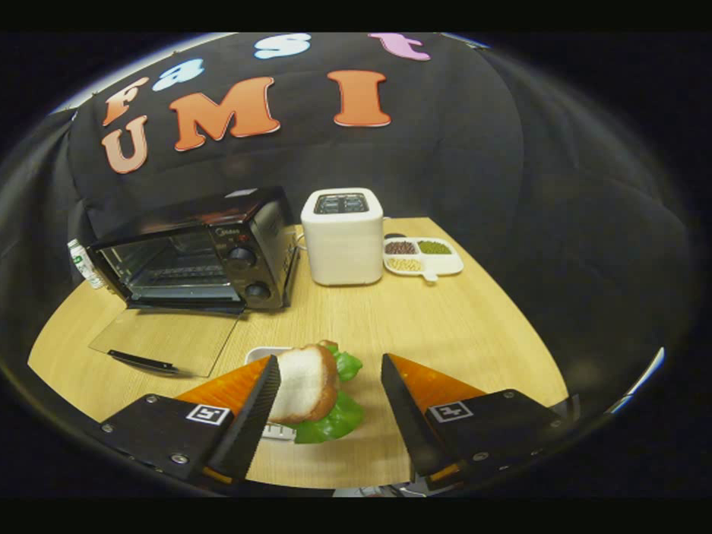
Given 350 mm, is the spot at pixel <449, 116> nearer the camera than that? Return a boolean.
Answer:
false
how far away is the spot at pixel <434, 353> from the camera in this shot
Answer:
11.7 in
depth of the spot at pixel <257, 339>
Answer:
12.7 in
